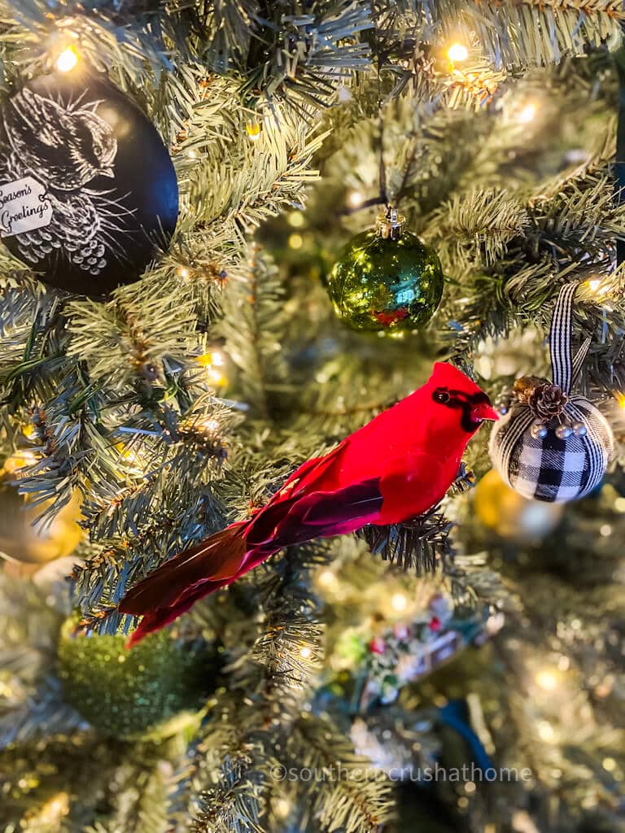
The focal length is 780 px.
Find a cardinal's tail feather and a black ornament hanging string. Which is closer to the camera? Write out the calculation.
Cardinal's tail feather: at (189, 573), depth ≈ 33.1 cm
Black ornament hanging string: at (381, 164), depth ≈ 41.4 cm
Depths: 33.1 < 41.4
Closer: cardinal's tail feather
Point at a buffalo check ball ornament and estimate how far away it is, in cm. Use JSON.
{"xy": [553, 425], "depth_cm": 37.5}
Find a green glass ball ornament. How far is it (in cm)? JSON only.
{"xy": [135, 681], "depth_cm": 47.1}
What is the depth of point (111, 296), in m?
0.360
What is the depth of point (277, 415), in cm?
54.5
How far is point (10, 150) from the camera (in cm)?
32.1
